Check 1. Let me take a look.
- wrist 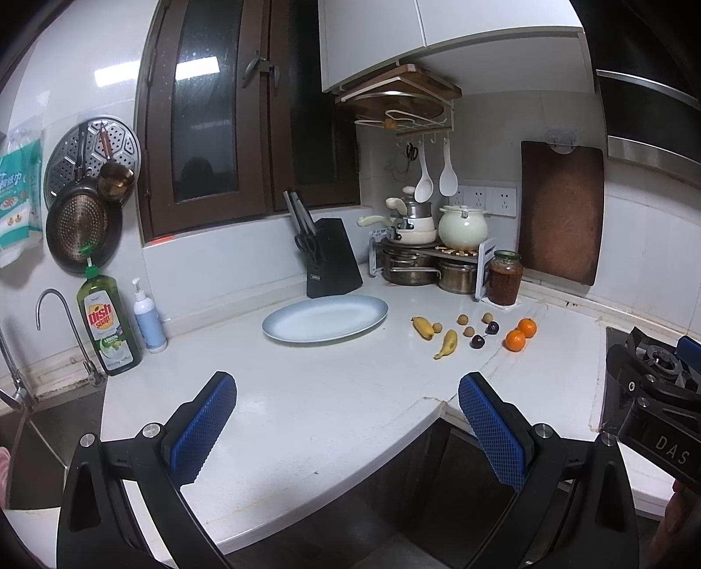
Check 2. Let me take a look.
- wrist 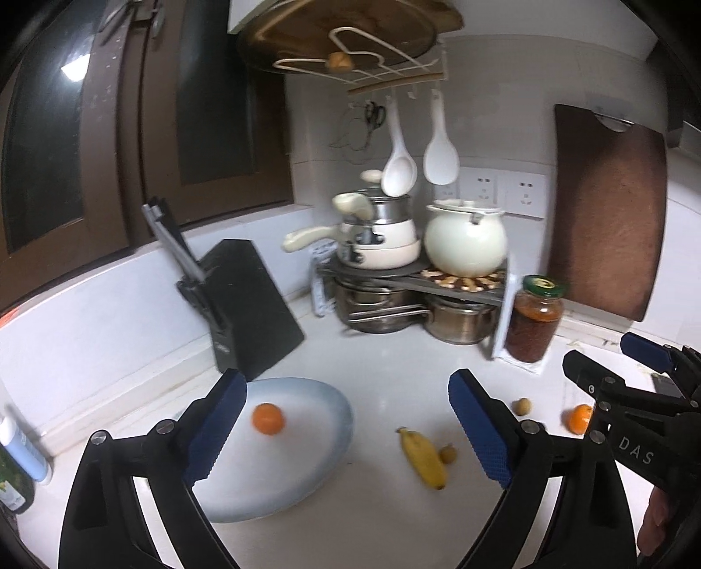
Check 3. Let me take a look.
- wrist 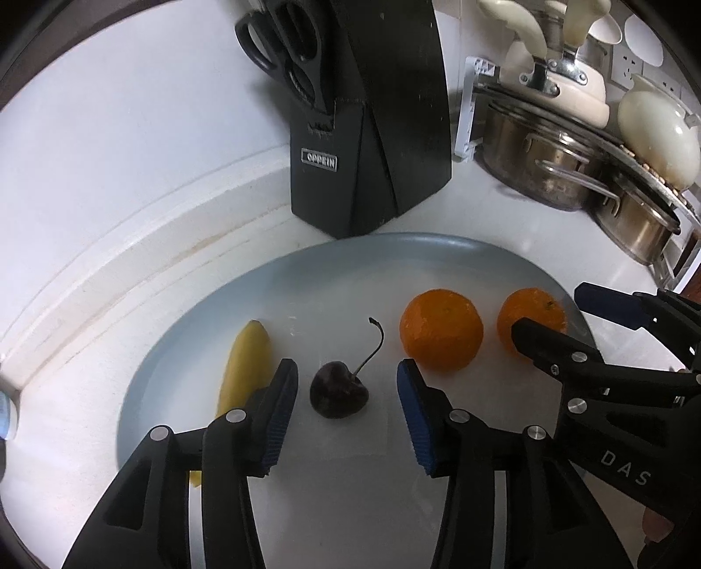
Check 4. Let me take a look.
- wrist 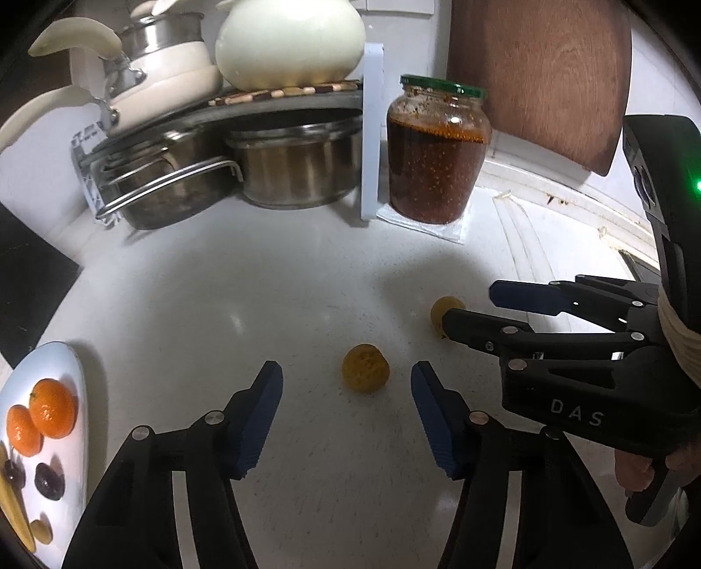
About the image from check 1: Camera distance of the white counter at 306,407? Maybe 39.0 cm.
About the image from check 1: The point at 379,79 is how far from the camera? About 53.8 cm.
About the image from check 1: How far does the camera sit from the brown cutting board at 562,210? Looks like 55.1 cm.
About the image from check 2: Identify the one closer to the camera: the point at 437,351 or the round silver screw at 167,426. Going with the round silver screw at 167,426.
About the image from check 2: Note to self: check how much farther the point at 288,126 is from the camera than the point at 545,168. Something like 17.2 cm.
